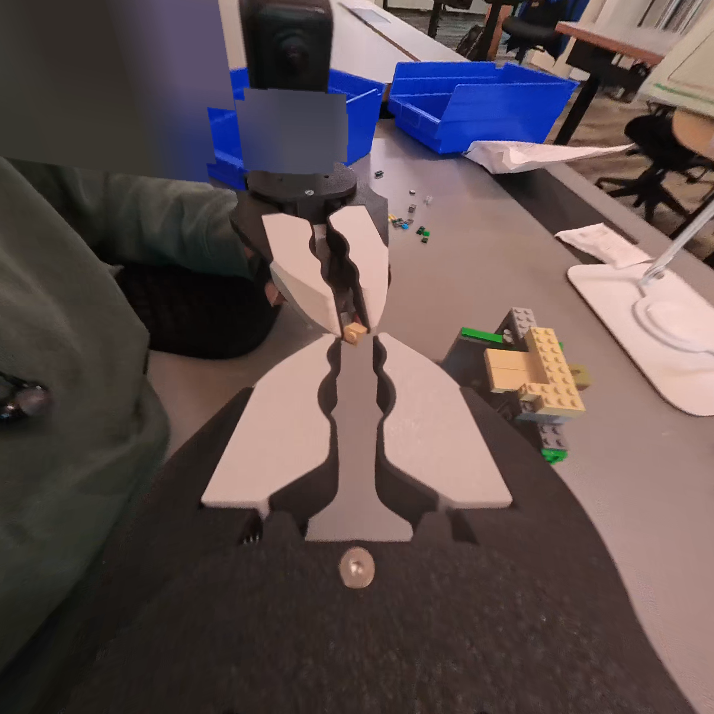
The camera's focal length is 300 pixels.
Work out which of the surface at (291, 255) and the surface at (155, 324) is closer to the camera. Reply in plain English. Between the surface at (291, 255) and the surface at (155, 324), the one more in the foreground is the surface at (291, 255).
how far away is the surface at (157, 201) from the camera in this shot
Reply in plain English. The camera is separated from the surface at (157, 201) by 277 mm.
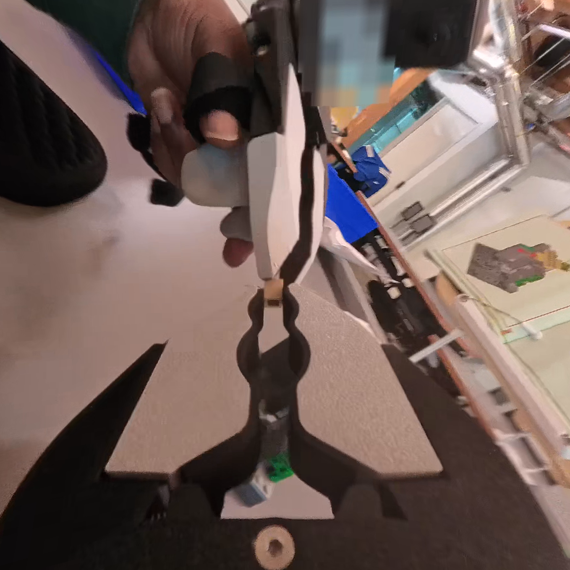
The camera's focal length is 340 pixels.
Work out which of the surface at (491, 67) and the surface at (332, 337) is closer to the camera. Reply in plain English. Between the surface at (491, 67) and the surface at (332, 337), the one more in the foreground is the surface at (332, 337).
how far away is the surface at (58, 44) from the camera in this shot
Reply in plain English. The camera is separated from the surface at (58, 44) by 372 mm.
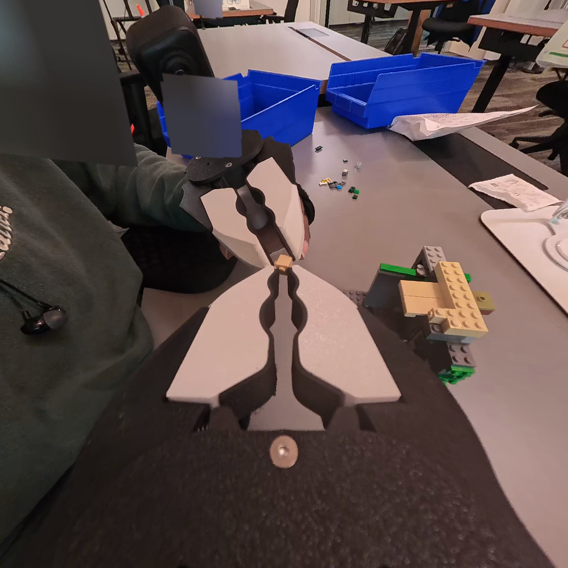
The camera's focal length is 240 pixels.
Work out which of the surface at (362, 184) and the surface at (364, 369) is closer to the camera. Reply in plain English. Between the surface at (362, 184) and the surface at (364, 369), the one more in the foreground is the surface at (364, 369).
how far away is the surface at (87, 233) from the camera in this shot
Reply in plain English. The camera is separated from the surface at (87, 233) by 244 mm.
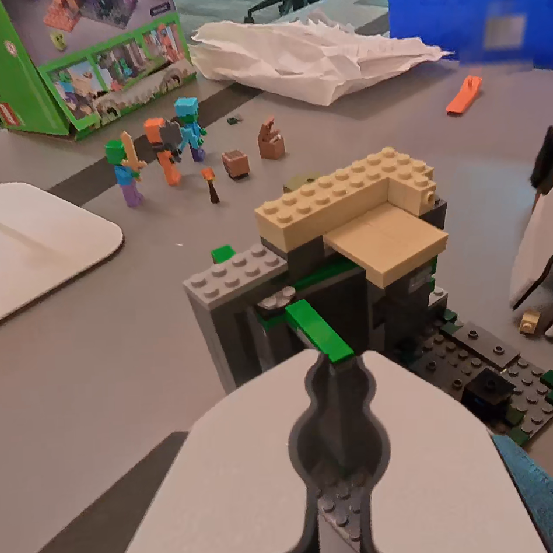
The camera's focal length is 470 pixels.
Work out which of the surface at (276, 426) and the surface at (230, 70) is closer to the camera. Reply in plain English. Between the surface at (276, 426) and the surface at (230, 70), the one more in the foreground is the surface at (276, 426).
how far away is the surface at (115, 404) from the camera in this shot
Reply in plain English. The camera is separated from the surface at (115, 404) by 239 mm.
